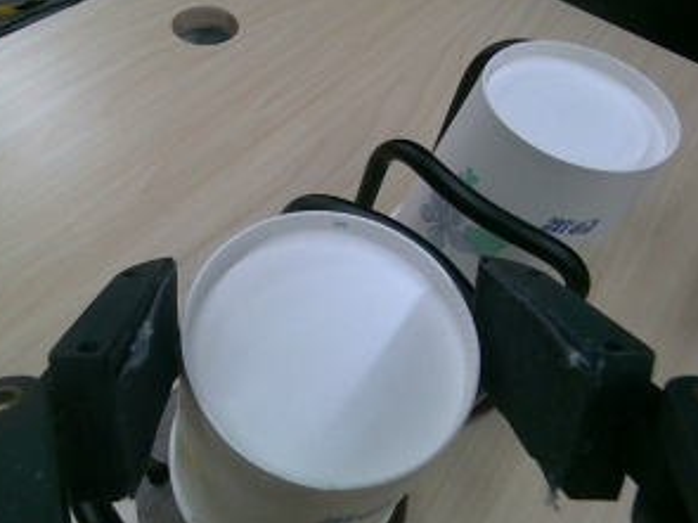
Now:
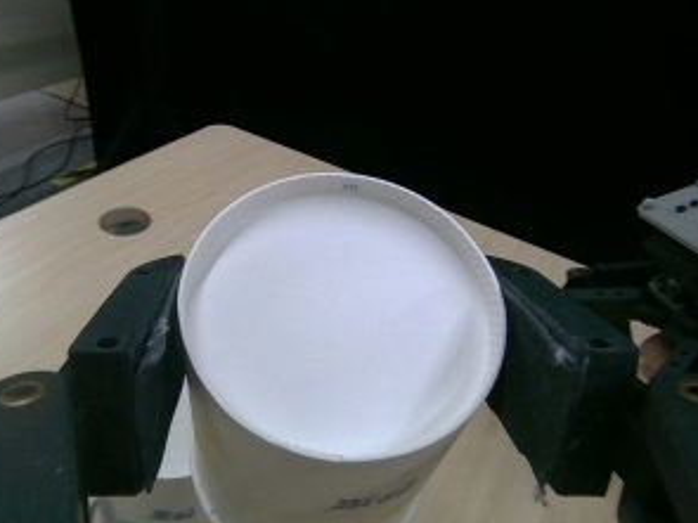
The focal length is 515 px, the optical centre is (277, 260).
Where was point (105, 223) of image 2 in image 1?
[180, 28]
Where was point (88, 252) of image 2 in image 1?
[161, 63]
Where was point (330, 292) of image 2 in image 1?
moved
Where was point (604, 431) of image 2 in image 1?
on the gripper
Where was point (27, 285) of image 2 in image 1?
[87, 102]
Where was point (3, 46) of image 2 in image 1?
out of view
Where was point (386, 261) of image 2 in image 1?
moved
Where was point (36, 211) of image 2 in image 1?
[96, 6]
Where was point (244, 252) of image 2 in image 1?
moved
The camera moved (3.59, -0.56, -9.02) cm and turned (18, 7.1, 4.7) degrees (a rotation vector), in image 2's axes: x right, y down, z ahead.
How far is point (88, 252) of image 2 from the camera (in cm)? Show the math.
Same point in image 1: (161, 63)
Lens distortion: small
Corrected for the turn = (161, 63) rotated by (-18, -7.1, -4.7) degrees = (92, 242)
Disparity in y = 242 − 252 = -10 px
Pixels from centre = 242 − 260 = -18 px
Depth = (focal length × move down − pixels from centre × move ahead) / disparity = (515 × (-0.56) − (-18) × (-9.02)) / (-10) = (-288.4 − 162.36) / (-10) = -450.76 / (-10) = 45.1 cm
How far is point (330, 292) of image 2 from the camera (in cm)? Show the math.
Same point in image 1: it moved, so can't triangulate
Depth by eye ≈ 8.8 cm
